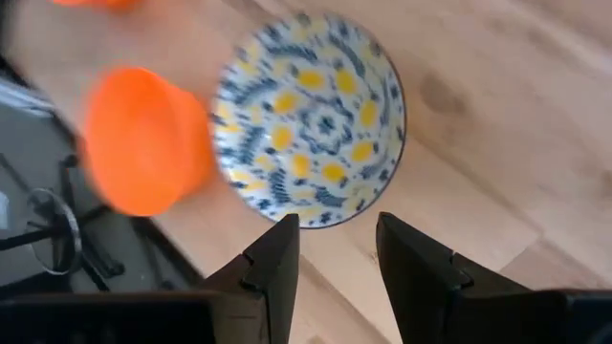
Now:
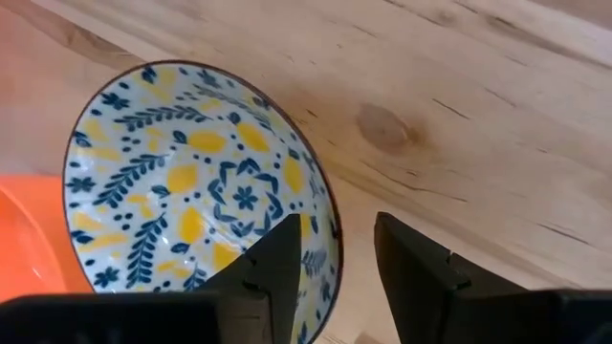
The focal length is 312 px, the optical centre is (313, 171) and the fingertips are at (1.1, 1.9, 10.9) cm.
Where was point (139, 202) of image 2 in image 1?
[254, 111]
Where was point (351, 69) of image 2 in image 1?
[425, 49]
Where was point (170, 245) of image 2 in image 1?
[266, 147]
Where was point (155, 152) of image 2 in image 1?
[276, 79]
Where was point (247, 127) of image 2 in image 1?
[344, 74]
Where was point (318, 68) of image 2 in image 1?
[402, 44]
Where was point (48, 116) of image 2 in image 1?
[197, 50]
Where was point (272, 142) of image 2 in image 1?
[359, 88]
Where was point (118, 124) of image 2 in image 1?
[267, 52]
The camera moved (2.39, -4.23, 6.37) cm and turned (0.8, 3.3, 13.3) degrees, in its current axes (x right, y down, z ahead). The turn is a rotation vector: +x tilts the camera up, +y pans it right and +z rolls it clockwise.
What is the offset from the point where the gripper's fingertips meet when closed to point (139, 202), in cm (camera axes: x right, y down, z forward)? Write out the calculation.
Match in image 1: (254, 111)
Lens distortion: small
Corrected for the turn = (254, 111) rotated by (-0.8, -3.3, -13.3) degrees = (224, 132)
Disparity in x = 224 − 139 = 85 px
Pixels from centre = 224 − 313 = -89 px
Depth = (focal length × move right − pixels from centre × move ahead) ÷ disparity = (312 × 2.39 − (-89) × 6.37) ÷ 85 = (745.68 − (-566.93)) ÷ 85 = 1312.61 ÷ 85 = 15.4 cm
Right of the camera = (x − centre x) × depth ÷ focal length = (139 − 313) × 15.4 ÷ 312 = -8.6 cm
Down from the camera = (y − centre y) × depth ÷ focal length = (202 − 171) × 15.4 ÷ 312 = 1.5 cm
Offset = (right, down, depth) − fingertips = (-8.6, 1.5, 15.4) − (1.1, 1.9, 10.9) = (-9.7, -0.4, 4.5) cm
Would the fingertips close on that exact spot? no
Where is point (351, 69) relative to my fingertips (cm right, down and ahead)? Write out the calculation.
Match in image 1: (425, 49)
Lens distortion: small
Corrected for the turn = (425, 49) rotated by (-0.8, -3.3, -13.3) degrees = (375, 36)
Disparity in y = 36 − 69 = -33 px
Pixels from centre = 36 − 171 = -135 px
Depth = (focal length × move down − pixels from centre × move ahead) ÷ disparity = (312 × (-4.23) − (-135) × 6.37) ÷ (-33) = (-1319.76 − (-859.95)) ÷ (-33) = -459.81 ÷ (-33) = 13.9 cm
Right of the camera = (x − centre x) × depth ÷ focal length = (351 − 313) × 13.9 ÷ 312 = 1.7 cm
Down from the camera = (y − centre y) × depth ÷ focal length = (69 − 171) × 13.9 ÷ 312 = -4.5 cm
Offset = (right, down, depth) − fingertips = (1.7, -4.5, 13.9) − (1.1, 1.9, 10.9) = (0.6, -6.4, 3.0) cm
Would the fingertips close on that exact spot? no
